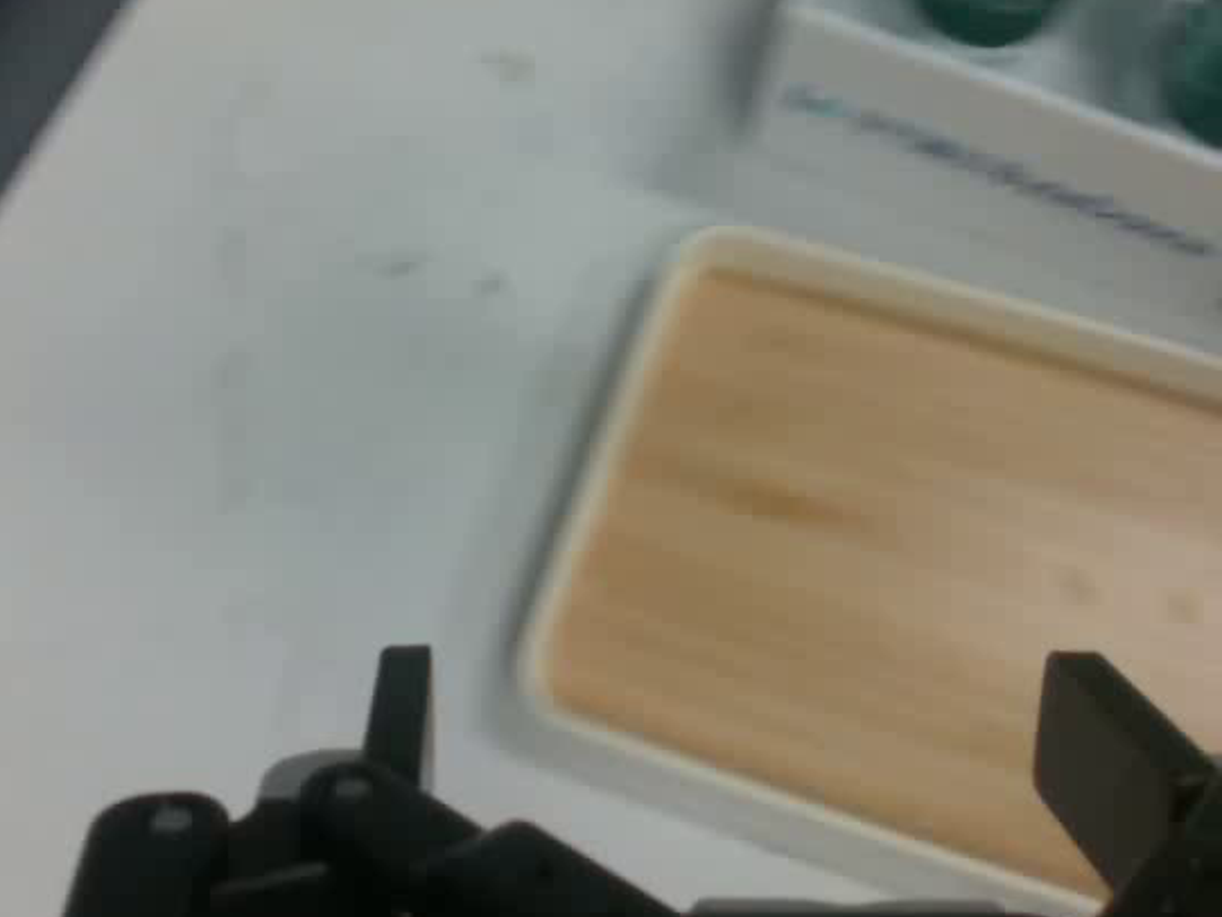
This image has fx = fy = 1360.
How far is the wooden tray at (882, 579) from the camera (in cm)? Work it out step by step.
Real span ≈ 18.9 cm
Edge pixels: (830, 810), (1011, 301)
Span in pixels = √((1011 − 830)² + (810 − 301)²) = 540 px
Depth = focal length × real span ÷ span in pixels = 1360 × 18.9 ÷ 540 = 47.6 cm
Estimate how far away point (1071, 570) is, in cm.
45.1
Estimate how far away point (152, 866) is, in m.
0.114
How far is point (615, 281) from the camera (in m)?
0.498
